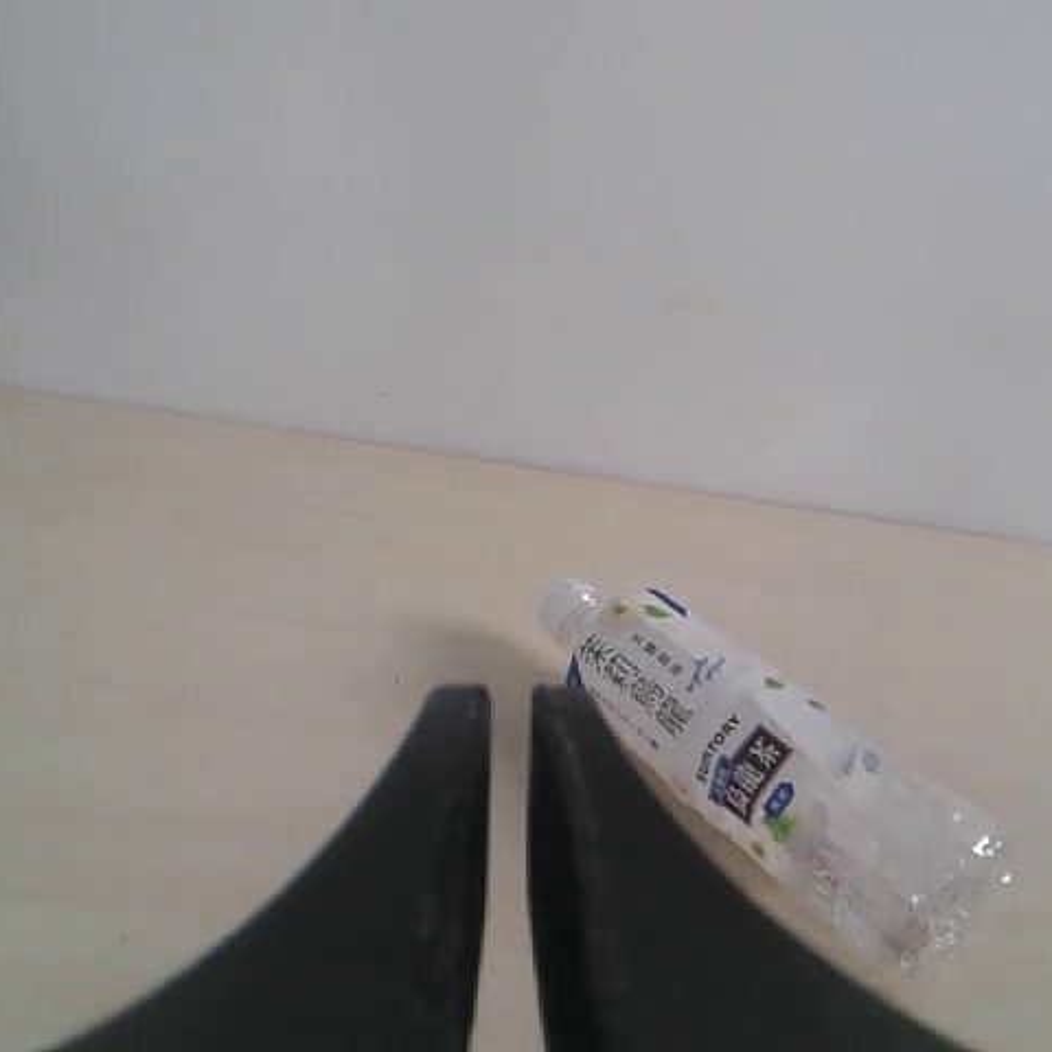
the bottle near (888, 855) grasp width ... 6.1 centimetres
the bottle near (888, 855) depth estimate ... 35.7 centimetres
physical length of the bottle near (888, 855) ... 21.4 centimetres
